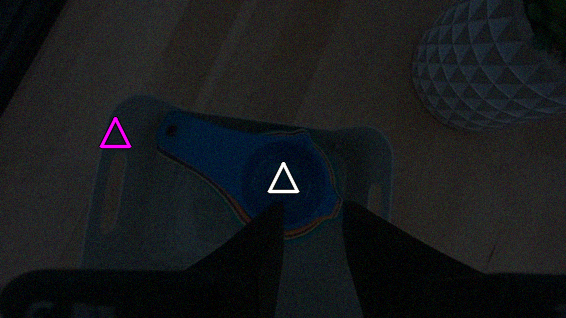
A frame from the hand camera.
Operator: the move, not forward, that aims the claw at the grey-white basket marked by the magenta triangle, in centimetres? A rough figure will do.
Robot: left by 12 cm / up by 1 cm
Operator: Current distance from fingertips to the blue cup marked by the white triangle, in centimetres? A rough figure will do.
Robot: about 10 cm
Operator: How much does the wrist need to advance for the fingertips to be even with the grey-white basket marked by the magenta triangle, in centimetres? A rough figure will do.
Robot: about 9 cm
